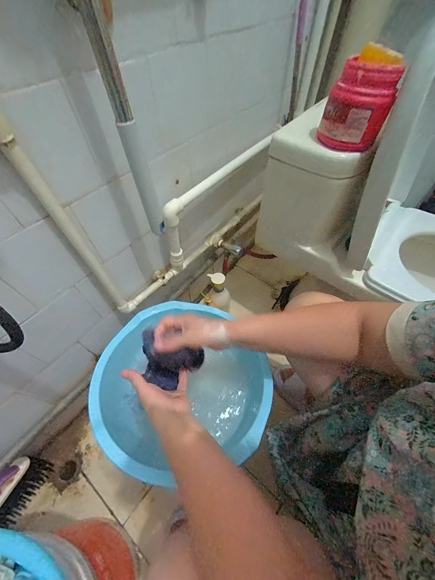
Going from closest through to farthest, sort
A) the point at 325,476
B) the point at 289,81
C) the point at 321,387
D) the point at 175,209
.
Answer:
the point at 325,476
the point at 321,387
the point at 175,209
the point at 289,81

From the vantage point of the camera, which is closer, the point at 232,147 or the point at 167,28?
the point at 167,28

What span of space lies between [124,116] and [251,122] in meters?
0.689

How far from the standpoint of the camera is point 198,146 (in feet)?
3.198

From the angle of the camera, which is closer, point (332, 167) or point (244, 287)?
point (332, 167)

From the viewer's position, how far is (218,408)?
1.735ft

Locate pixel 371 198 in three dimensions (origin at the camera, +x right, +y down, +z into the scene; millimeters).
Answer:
(327, -193, 496)

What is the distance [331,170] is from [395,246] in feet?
1.351

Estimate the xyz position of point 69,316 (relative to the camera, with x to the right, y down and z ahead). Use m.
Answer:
(-0.335, 0.059, 0.531)

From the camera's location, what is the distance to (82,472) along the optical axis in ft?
2.202

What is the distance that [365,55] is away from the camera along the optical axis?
34.9 cm

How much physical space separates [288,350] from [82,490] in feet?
2.399

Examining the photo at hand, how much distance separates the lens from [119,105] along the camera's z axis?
32.4 cm

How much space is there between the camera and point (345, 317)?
334 millimetres

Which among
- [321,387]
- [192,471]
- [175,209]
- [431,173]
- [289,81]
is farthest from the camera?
[431,173]

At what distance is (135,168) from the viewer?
0.397 meters

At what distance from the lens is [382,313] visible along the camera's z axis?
12.52 inches

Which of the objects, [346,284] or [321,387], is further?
[346,284]

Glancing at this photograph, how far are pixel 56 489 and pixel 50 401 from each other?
0.859 feet

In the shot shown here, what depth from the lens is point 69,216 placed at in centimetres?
39.5

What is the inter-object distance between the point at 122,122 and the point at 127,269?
331mm

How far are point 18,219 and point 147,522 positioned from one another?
79.0 cm

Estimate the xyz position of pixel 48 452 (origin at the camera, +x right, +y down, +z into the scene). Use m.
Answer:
(-0.491, 0.473, 0.682)
